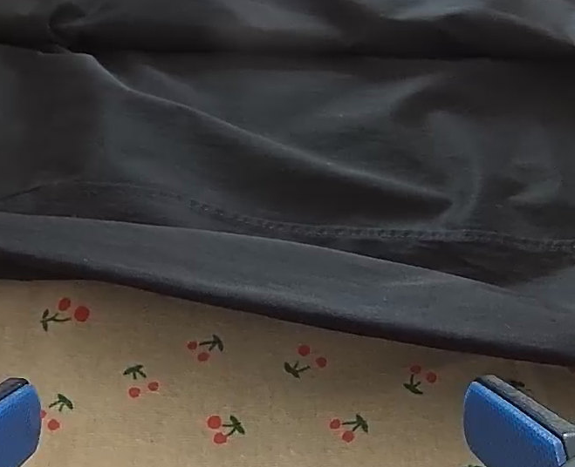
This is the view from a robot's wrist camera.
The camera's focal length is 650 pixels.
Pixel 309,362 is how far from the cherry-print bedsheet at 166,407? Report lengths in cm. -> The estimated distance from pixel 309,362 to the cherry-print bedsheet at 166,407 is 5.2 centimeters.
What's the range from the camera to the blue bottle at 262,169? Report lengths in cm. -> This image doesn't seem to have a blue bottle in it.
